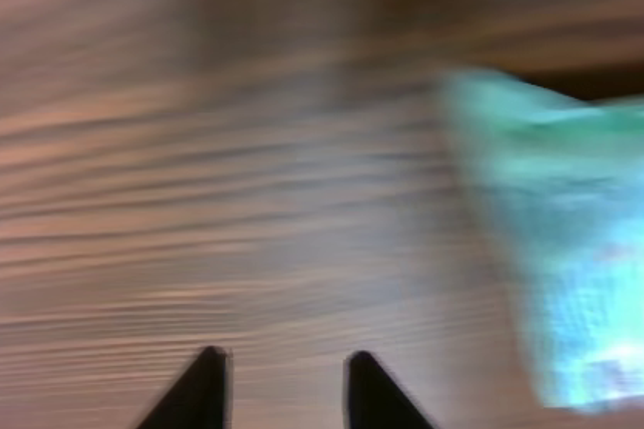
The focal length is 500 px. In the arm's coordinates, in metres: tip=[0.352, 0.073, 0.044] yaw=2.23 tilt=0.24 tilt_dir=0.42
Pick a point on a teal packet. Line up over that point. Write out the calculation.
Teal packet: pixel (633, 185)
Going straight down, the gripper lands at: (303, 206)
Offset right in the image ≈ 0.078 m
Offset up in the image ≈ 0.014 m
Image right, in the arm's axes = (cos(yaw), sin(yaw)) = (cos(2.23), sin(2.23)) = (-0.612, 0.790)
Image up, in the arm's axes = (-sin(yaw), cos(yaw)) = (-0.790, -0.612)
Move = offset right × image right + offset up × image up = 0.078 × (-0.612, 0.790) + 0.014 × (-0.790, -0.612) = (-0.059, 0.053) m
Goal = tip + move = (0.352, 0.073) + (-0.059, 0.053) = (0.293, 0.126) m
Length of the move = √((-0.059)² + 0.053²) = 0.079 m
Lined up before moving (within 0.02 m)? 0.079 ≥ 0.02, so no
